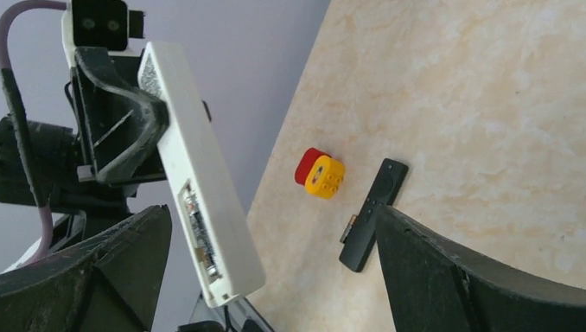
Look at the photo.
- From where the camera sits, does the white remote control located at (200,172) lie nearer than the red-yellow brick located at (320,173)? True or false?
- true
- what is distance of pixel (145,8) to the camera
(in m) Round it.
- I'd say 0.66 m.
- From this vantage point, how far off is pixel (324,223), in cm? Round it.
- It's 57 cm away.
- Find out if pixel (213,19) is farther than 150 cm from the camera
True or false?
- false
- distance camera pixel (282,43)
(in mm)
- About 806 mm from the camera.
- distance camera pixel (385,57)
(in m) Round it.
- About 0.58 m from the camera.
